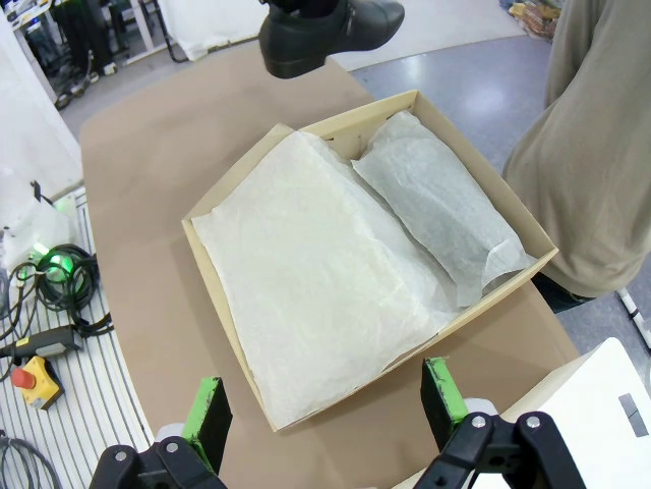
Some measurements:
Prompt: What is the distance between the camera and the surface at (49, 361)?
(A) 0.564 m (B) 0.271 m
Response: A

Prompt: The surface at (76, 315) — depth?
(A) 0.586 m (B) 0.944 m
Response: A

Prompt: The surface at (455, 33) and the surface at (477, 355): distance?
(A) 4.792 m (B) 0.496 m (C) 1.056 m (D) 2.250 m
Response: D

